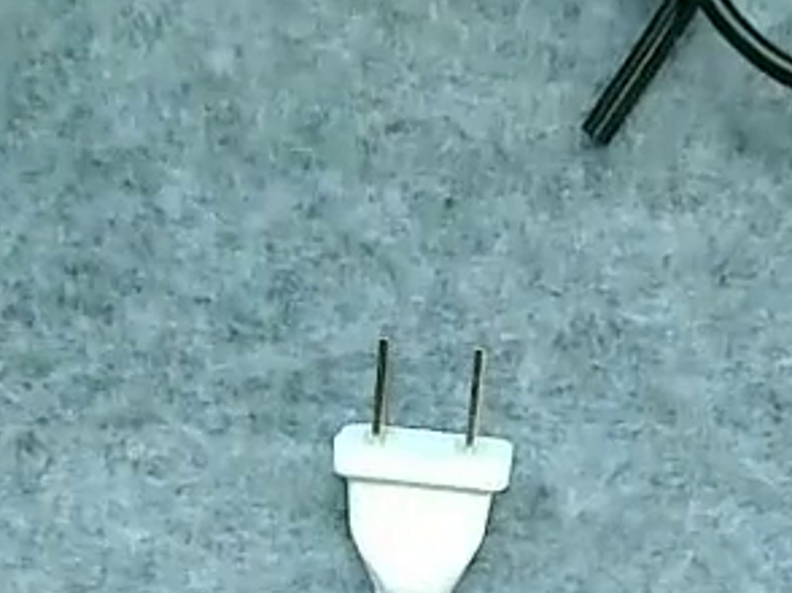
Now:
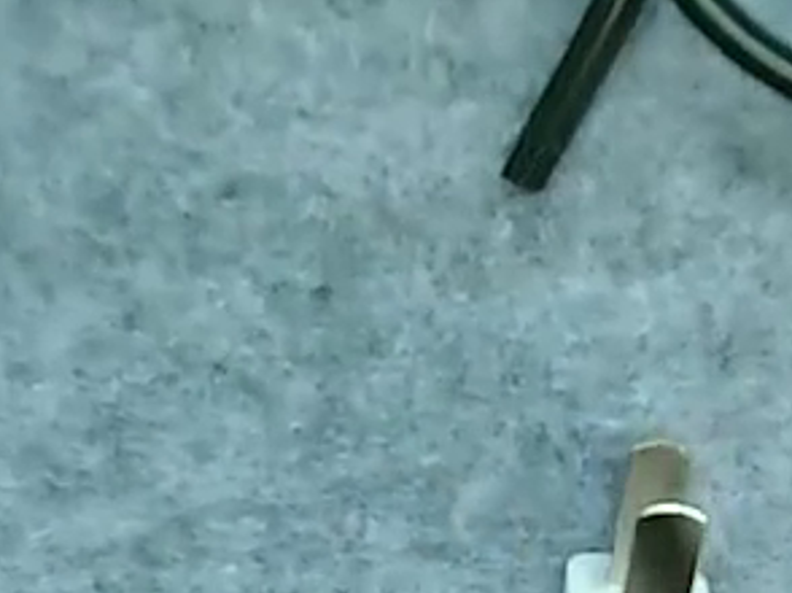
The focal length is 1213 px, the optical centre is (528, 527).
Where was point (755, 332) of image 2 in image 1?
[744, 260]
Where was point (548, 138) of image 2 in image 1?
[614, 110]
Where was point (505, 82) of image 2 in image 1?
[589, 71]
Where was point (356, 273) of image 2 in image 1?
[475, 193]
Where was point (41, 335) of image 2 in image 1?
[248, 216]
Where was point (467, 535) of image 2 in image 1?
[528, 396]
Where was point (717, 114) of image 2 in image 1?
[727, 106]
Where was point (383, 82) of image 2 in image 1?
[509, 64]
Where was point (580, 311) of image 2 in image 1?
[625, 234]
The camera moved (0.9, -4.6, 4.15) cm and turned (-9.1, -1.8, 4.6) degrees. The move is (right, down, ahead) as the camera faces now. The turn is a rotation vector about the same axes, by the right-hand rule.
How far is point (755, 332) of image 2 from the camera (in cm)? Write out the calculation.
In image 1: (744, 260)
Lens distortion: small
Without the rotation = (744, 260) rotated by (9.1, 1.8, -4.6) degrees = (764, 27)
Parallax in y = 27 − 332 = -305 px
Pixels from centre = 27 − 527 = -500 px
Depth = (focal length × move down − pixels from centre × move ahead) / parallax = (1213 × (-4.6) − (-500) × 4.15) / (-305) = (-5579.8 − (-2075)) / (-305) = -3504.8 / (-305) = 11.5 cm
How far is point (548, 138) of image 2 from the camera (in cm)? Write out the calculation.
In image 1: (614, 110)
Lens distortion: small
Without the rotation = (614, 110) rotated by (9.1, 1.8, -4.6) degrees = (616, -129)
Parallax in y = -129 − 138 = -267 px
Pixels from centre = -129 − 527 = -656 px
Depth = (focal length × move down − pixels from centre × move ahead) / parallax = (1213 × (-4.6) − (-656) × 4.15) / (-267) = (-5579.8 − (-2722.4)) / (-267) = -2857.4 / (-267) = 10.7 cm
